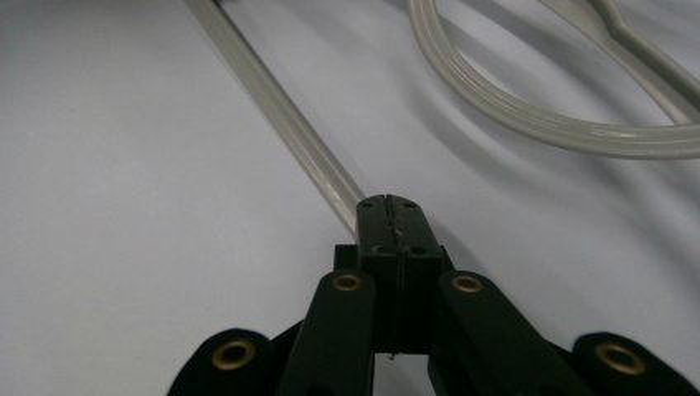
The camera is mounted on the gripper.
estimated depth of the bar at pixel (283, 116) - 14 cm
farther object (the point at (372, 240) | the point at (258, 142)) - the point at (258, 142)
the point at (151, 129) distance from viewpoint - 15 cm
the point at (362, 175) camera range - 13 cm
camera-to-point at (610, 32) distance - 14 cm
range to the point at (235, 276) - 12 cm
